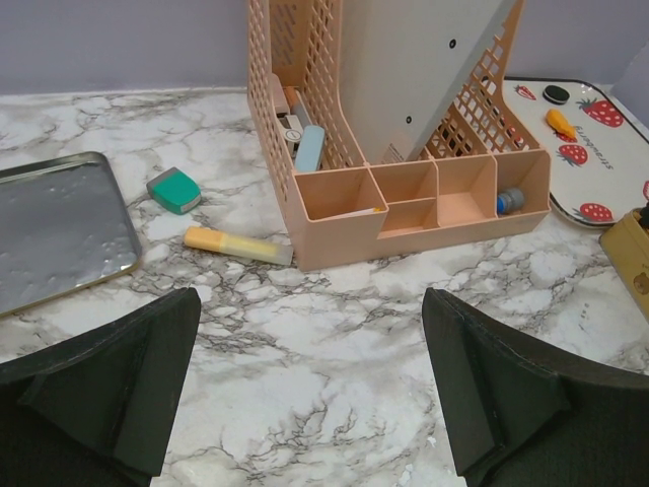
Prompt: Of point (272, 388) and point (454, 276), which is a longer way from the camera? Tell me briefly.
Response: Between point (272, 388) and point (454, 276), the greater distance from the camera belongs to point (454, 276).

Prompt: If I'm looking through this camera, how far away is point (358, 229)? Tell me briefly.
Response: The distance from the camera to point (358, 229) is 407 millimeters.

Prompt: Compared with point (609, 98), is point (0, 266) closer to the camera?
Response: yep

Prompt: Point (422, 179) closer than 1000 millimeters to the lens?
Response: yep

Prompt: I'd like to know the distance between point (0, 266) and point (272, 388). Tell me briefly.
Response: Point (272, 388) lies at a distance from point (0, 266) of about 297 millimeters.

